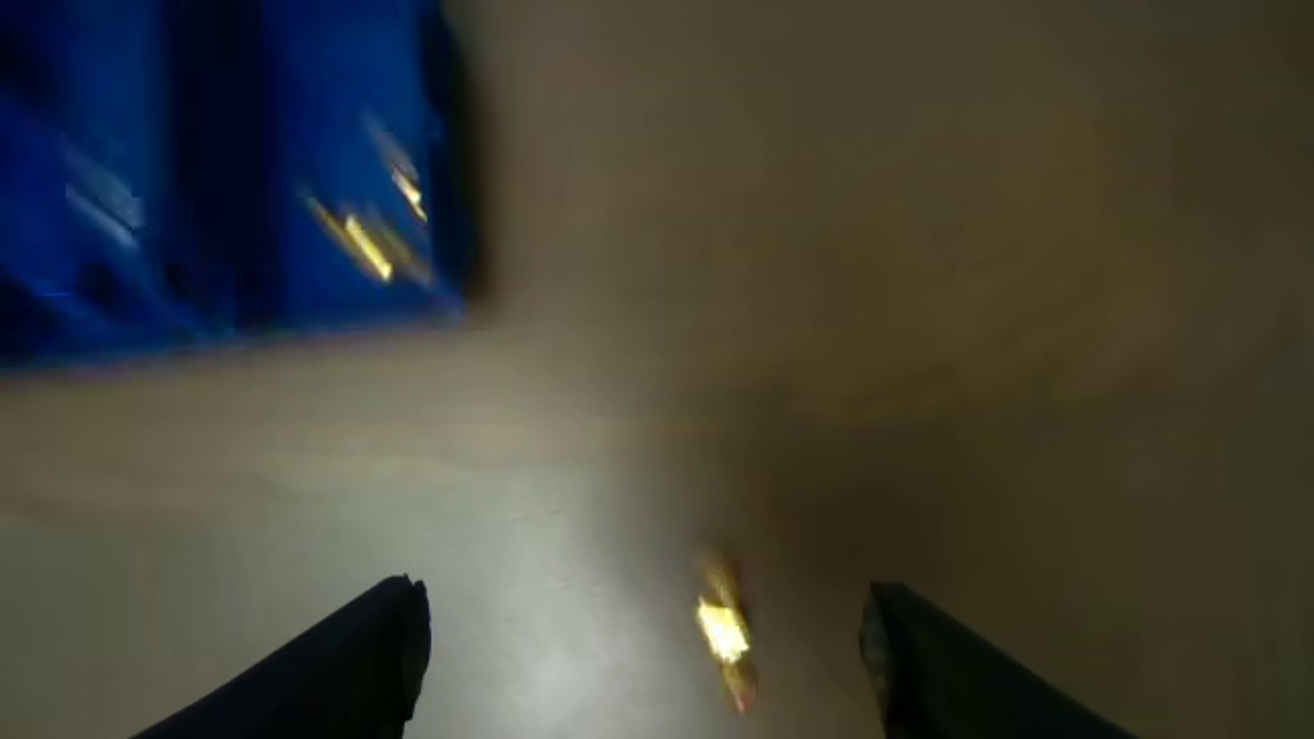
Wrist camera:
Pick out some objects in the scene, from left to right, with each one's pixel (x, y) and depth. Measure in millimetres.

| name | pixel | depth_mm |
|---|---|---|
| blue plastic bag | [198, 171] | 259 |
| small shiny gold object | [721, 620] | 289 |

